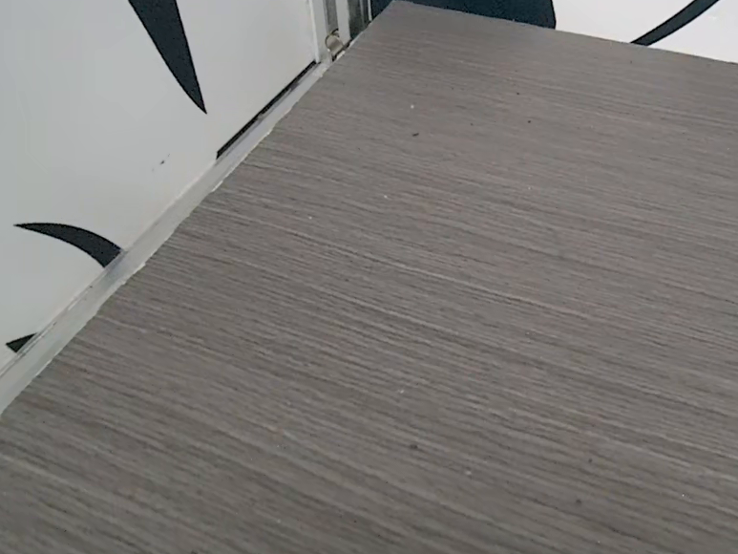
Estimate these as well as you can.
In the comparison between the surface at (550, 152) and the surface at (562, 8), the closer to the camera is the surface at (550, 152).
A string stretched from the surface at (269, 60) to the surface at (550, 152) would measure twenty-two centimetres.
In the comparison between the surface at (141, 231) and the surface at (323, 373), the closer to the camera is the surface at (323, 373).
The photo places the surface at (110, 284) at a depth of thirty-six centimetres.
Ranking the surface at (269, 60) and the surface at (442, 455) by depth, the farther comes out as the surface at (269, 60).
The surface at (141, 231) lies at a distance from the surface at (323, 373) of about nineteen centimetres.
